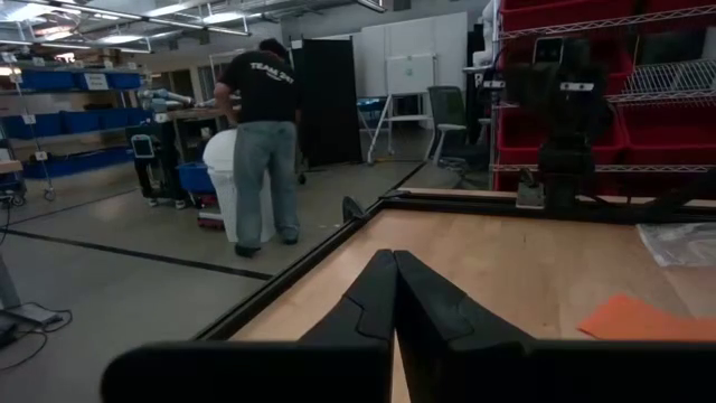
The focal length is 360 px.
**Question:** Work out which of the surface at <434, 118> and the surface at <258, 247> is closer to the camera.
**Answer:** surface at <258, 247>

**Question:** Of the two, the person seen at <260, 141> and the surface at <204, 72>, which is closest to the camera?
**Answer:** person seen at <260, 141>

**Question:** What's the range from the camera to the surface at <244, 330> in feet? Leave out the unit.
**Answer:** 1.4

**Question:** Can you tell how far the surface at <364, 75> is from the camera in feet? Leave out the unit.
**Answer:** 16.4

